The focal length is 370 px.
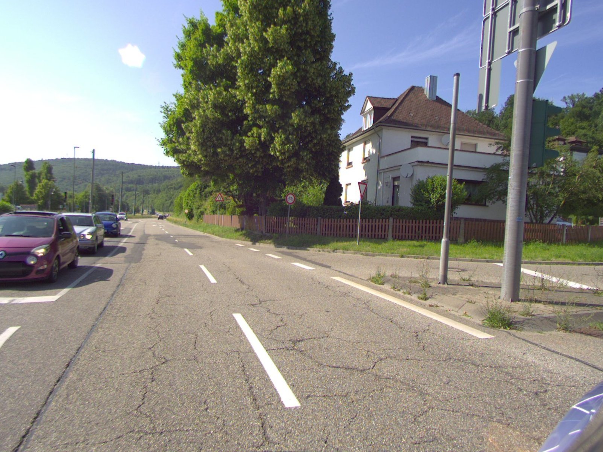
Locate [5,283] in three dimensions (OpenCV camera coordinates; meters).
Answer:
(-6.14, 1.15, 7.50)

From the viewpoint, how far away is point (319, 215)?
19.9m

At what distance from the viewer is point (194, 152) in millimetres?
20201

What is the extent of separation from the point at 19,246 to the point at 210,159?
1219 centimetres

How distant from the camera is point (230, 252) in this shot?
50.1 feet

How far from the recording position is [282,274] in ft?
32.0

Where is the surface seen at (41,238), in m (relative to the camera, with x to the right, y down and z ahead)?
(-5.53, 0.27, 7.71)

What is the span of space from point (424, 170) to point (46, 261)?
1954cm

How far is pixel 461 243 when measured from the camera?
57.3 feet

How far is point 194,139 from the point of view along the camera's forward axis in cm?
1839

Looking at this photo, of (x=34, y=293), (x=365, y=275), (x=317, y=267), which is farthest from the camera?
(x=317, y=267)

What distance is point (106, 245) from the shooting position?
16734mm

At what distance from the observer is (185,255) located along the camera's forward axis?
1369 centimetres

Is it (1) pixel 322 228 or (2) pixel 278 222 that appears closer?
(1) pixel 322 228

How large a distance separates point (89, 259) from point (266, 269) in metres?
6.03

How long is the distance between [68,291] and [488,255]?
1366cm

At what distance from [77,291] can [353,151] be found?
27.6 metres

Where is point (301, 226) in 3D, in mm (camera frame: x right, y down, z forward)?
(-7, 38, 20111)

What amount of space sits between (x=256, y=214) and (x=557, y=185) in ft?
58.3

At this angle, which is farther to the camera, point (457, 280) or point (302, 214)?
point (302, 214)

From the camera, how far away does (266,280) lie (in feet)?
28.7

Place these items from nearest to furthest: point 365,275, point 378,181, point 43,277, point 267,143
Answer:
1. point 43,277
2. point 365,275
3. point 267,143
4. point 378,181

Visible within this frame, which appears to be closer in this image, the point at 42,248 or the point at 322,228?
the point at 42,248
